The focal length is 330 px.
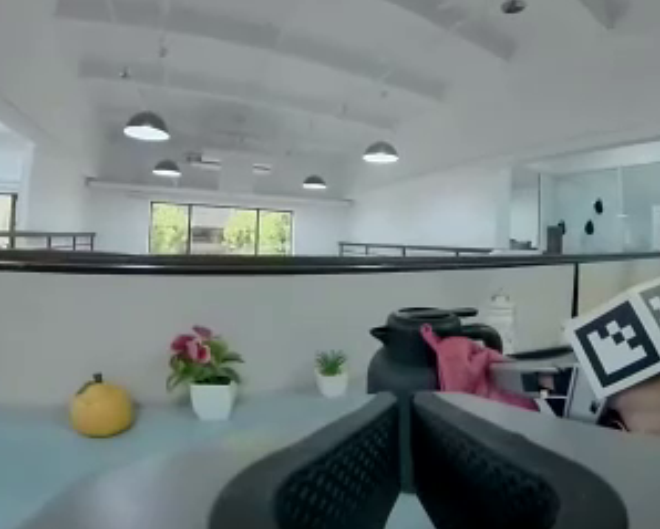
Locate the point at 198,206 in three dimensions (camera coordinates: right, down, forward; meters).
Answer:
(-2.330, -0.973, 5.823)

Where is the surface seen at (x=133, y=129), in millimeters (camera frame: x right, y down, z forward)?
(-2188, -1407, 3357)

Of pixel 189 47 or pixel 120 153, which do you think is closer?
pixel 189 47

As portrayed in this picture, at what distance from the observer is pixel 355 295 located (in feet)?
2.35

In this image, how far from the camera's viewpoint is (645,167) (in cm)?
337.9

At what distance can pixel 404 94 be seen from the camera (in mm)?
4787

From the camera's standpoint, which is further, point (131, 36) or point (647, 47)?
point (131, 36)

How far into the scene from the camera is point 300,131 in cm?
596.1

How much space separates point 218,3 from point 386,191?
395.3cm

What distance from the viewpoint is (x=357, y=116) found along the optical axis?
5618mm

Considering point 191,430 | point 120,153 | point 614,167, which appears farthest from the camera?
point 120,153

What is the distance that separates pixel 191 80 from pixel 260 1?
5.870ft

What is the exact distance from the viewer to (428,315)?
39.2 cm

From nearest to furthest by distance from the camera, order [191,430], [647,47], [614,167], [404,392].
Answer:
[404,392] → [191,430] → [647,47] → [614,167]

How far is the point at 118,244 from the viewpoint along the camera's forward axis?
227.99 inches

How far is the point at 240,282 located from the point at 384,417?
558mm

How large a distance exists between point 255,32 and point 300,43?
1.935 ft

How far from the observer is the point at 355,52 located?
4.06 meters

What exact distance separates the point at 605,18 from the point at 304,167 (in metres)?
5.21

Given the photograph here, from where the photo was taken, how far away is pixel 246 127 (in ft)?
18.94

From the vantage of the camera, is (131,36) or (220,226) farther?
(220,226)

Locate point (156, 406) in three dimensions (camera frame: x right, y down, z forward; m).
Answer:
(-0.313, 0.252, 0.570)

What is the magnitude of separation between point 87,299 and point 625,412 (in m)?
0.72
